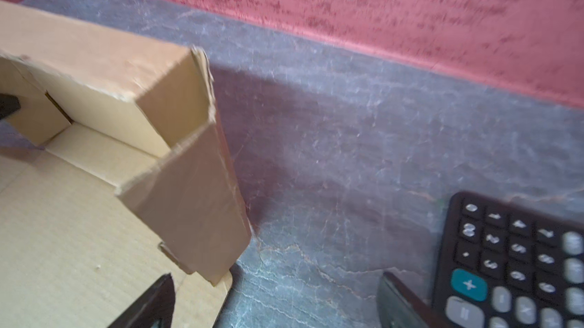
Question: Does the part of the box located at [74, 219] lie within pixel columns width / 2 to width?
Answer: no

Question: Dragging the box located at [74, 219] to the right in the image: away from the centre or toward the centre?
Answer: toward the centre

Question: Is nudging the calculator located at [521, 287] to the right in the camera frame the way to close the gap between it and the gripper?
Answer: no

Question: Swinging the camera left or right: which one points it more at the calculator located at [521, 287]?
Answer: right

